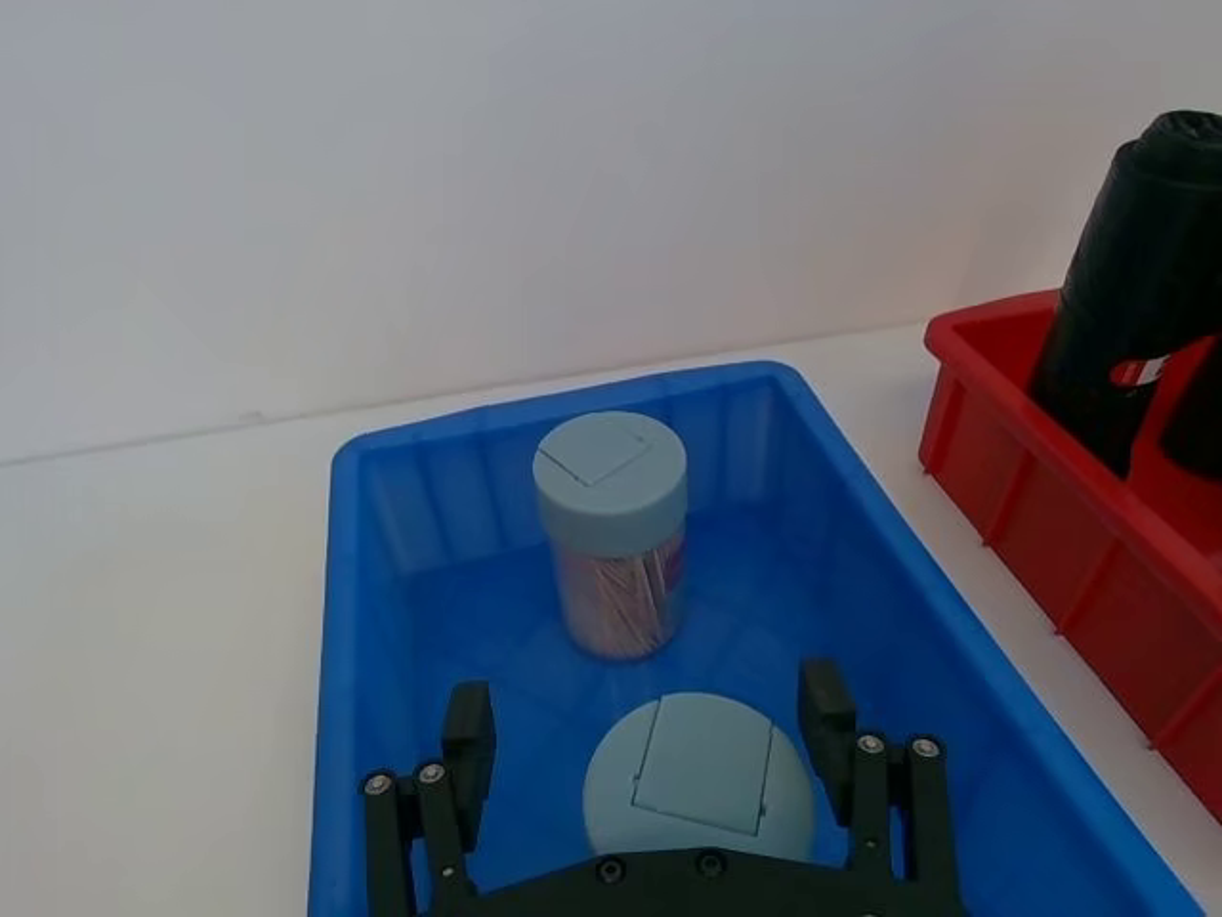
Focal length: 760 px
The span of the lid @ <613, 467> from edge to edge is 4.4 cm.
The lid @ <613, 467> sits 22.8 cm from the camera.
